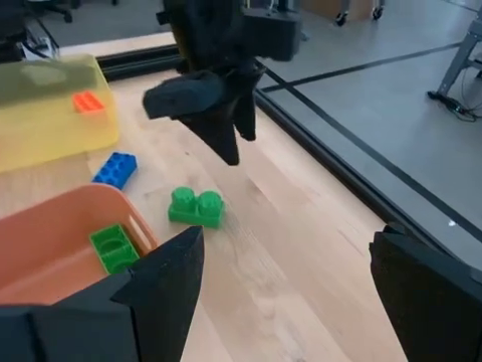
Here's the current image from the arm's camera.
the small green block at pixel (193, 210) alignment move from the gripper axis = 0.081 m left, 0.111 m down
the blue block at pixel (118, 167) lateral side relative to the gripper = left
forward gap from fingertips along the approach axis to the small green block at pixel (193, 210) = 0.254 m
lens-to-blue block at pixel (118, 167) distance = 0.419 m
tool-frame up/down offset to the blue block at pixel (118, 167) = 0.074 m down
